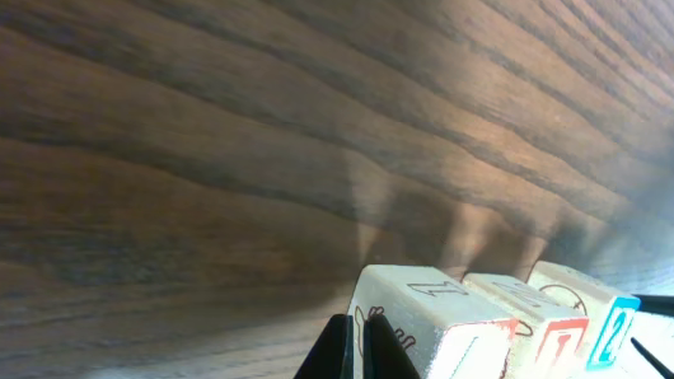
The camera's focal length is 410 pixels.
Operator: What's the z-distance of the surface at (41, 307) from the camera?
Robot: Around 2.8 in
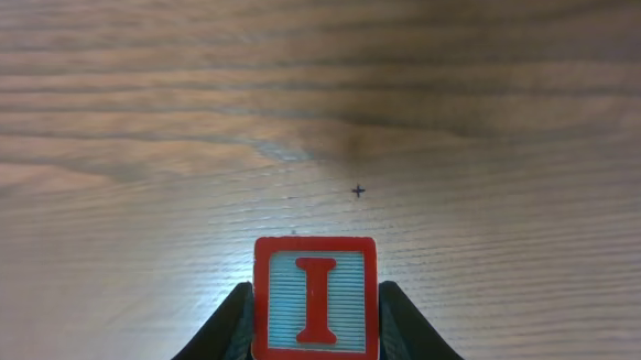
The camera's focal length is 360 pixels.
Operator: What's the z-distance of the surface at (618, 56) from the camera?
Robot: Around 6.3 in
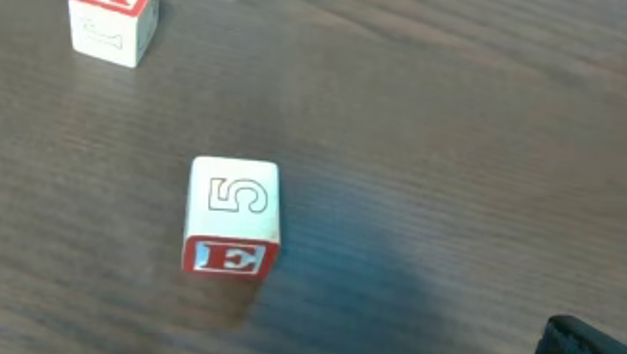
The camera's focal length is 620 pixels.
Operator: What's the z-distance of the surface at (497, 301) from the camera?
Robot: Around 9.7 in
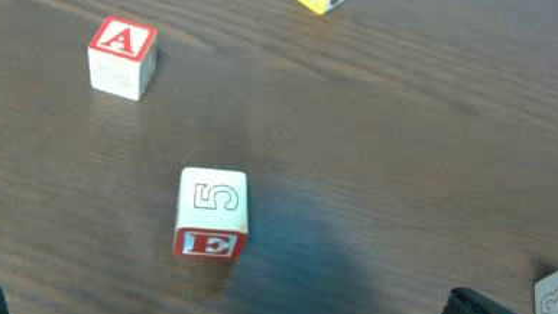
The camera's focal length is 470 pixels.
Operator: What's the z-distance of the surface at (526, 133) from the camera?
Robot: Around 12.9 in
